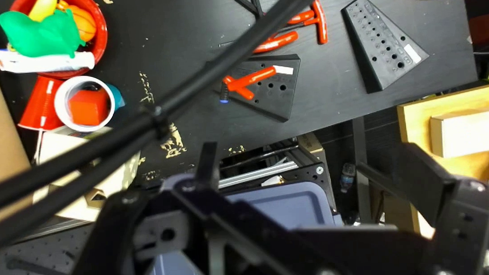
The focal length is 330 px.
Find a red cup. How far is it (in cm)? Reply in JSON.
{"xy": [43, 102], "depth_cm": 61.8}
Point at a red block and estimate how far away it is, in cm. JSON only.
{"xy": [88, 107], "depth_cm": 56.7}
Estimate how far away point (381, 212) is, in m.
1.398
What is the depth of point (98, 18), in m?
0.622
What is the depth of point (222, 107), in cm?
72.4
